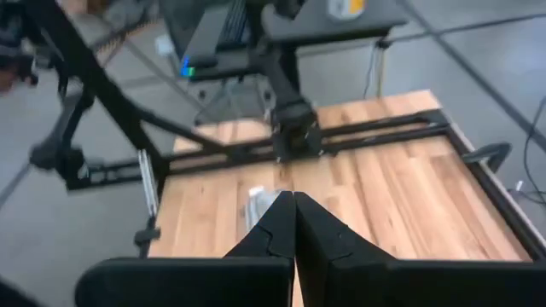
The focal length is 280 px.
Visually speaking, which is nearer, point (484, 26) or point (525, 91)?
point (525, 91)

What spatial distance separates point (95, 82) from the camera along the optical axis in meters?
0.51

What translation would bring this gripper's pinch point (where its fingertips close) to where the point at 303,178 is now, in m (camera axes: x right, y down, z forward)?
(0.067, 0.039, 0.552)

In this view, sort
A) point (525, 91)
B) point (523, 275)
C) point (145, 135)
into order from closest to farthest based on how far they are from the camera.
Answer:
point (523, 275)
point (145, 135)
point (525, 91)

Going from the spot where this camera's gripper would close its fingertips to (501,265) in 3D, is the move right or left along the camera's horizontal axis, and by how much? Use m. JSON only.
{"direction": "right", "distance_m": 0.020}

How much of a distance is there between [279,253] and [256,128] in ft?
2.45

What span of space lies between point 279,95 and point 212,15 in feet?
2.63

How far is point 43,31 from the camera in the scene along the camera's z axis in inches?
17.01

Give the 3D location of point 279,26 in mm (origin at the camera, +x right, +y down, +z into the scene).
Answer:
(28, -409, 875)

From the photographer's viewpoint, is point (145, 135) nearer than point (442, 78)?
Yes

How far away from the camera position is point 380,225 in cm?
55.0

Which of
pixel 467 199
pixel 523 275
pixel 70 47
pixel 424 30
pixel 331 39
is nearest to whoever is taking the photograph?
pixel 523 275

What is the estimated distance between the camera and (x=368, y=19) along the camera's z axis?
0.83 metres

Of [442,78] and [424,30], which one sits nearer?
[442,78]

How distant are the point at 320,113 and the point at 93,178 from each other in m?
0.67

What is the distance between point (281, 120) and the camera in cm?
60.2

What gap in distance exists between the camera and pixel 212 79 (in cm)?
96.8

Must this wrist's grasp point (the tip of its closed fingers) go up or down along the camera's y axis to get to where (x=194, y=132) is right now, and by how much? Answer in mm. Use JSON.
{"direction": "up", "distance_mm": 69}

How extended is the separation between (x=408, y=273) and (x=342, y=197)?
1.949ft

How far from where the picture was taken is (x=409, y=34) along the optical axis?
2.52 m

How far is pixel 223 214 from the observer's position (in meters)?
0.63

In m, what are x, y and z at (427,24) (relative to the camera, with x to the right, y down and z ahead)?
(1.487, -1.232, 2.585)

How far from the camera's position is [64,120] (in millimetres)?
689

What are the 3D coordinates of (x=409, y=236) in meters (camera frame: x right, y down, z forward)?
(0.265, 0.157, 0.525)

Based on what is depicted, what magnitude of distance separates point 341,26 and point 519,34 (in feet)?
7.72

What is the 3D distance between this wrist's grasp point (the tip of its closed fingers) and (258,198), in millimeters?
525

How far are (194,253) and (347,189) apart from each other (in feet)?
1.18
